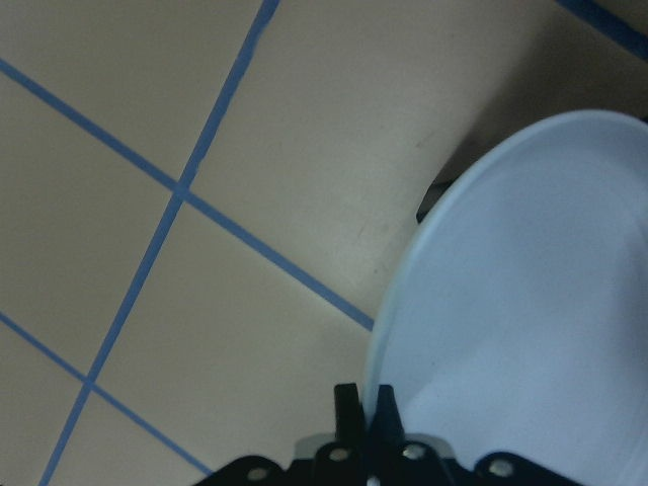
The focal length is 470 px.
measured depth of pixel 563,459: 0.222 metres
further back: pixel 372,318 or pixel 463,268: pixel 372,318
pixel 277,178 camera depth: 0.329 metres
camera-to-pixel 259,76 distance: 0.310 metres
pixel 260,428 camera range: 0.408 metres
